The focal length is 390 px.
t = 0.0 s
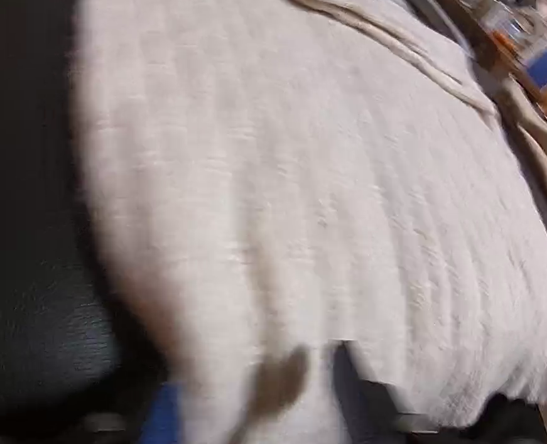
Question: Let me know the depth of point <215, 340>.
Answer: 4.3 inches.

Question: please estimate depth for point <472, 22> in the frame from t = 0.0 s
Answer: 44.5 inches.

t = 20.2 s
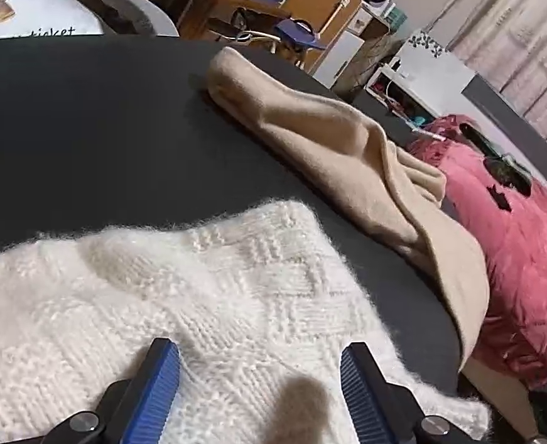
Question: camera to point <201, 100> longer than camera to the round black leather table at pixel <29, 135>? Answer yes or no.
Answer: Yes.

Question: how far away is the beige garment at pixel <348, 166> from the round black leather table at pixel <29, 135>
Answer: 12.2 inches.

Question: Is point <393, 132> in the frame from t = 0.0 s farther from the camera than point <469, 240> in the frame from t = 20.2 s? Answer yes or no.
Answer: No.

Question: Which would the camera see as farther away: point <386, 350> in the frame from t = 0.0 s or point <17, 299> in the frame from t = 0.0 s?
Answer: Point <386, 350> in the frame from t = 0.0 s.

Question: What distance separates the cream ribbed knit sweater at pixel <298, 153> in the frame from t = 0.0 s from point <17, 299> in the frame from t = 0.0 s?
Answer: 5.0 inches.

